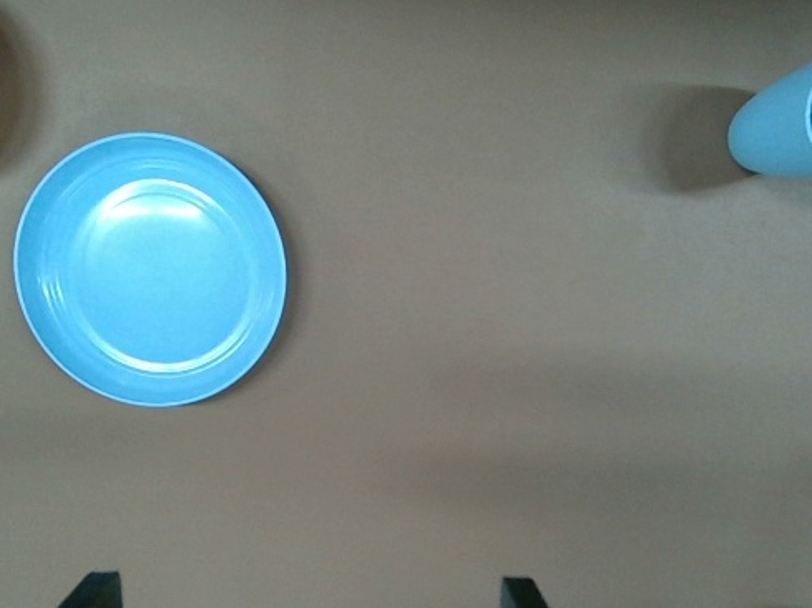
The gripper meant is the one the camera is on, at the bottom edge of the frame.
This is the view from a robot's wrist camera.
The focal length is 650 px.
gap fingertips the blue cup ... 40.8 cm
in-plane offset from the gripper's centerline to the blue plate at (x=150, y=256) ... 14.4 cm left and 9.8 cm up
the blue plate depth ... 48.5 cm
